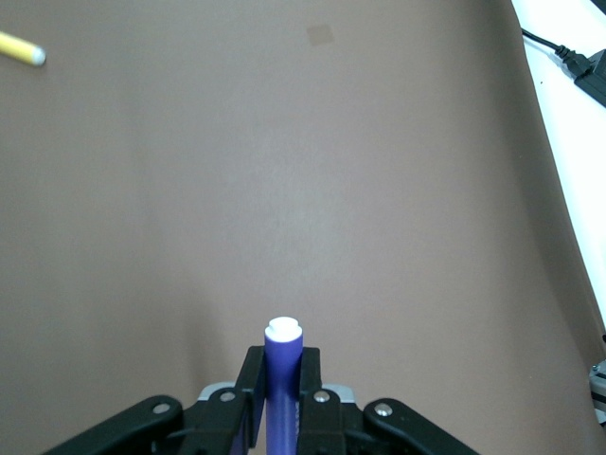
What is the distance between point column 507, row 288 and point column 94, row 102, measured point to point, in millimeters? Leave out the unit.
518

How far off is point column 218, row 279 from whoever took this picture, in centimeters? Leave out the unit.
39.0

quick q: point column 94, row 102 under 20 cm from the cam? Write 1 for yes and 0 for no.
0

